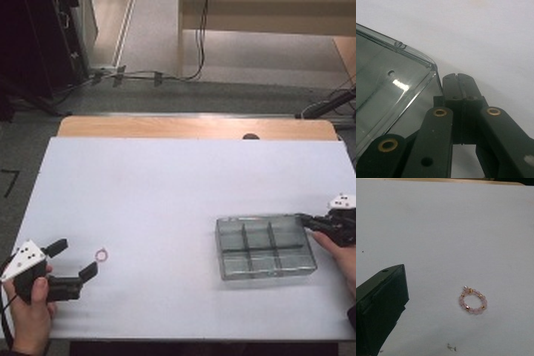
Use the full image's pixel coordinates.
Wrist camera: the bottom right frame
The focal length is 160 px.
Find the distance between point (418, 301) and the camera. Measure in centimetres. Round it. Somewhere near 15 cm.
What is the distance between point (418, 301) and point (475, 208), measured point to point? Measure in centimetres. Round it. It's about 26 cm.
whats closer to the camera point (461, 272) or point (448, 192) Point (461, 272) is closer to the camera.
